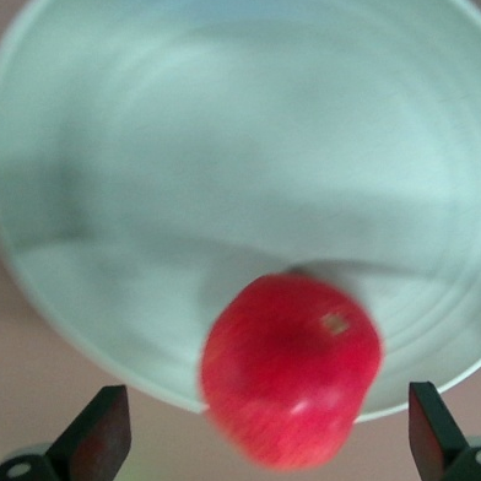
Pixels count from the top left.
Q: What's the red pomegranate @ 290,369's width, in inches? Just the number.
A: 2.4
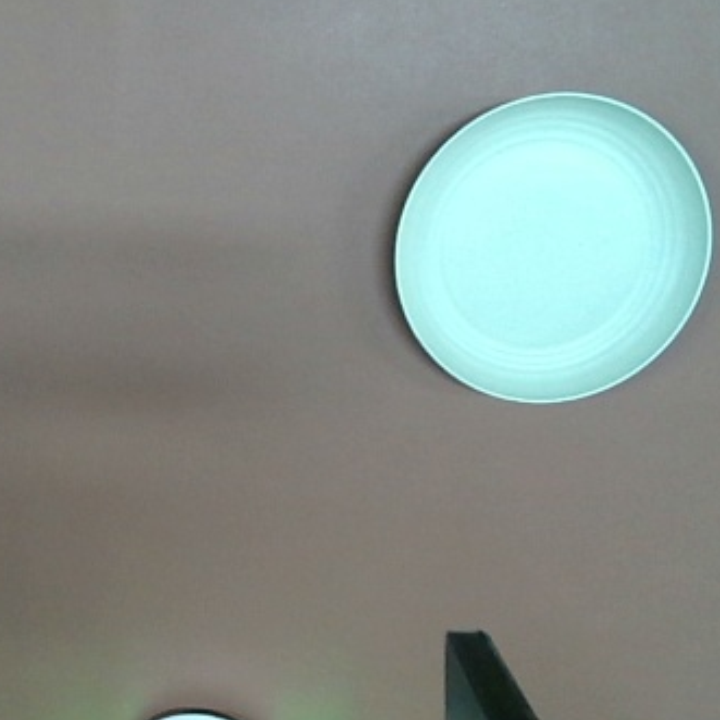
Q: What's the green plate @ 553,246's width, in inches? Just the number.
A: 8.9
